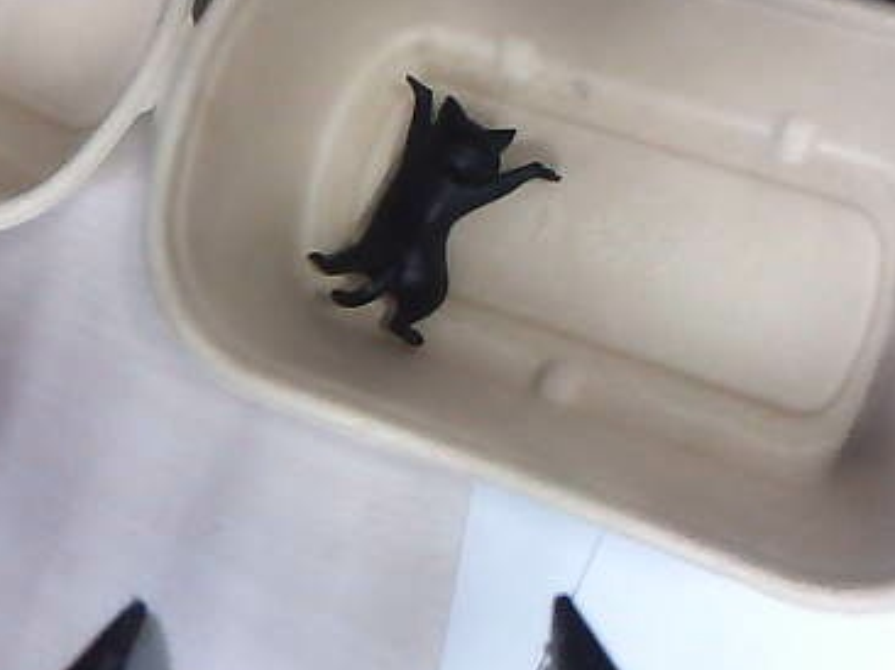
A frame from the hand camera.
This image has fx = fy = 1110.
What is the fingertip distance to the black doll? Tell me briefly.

Distance is 16.7 cm.

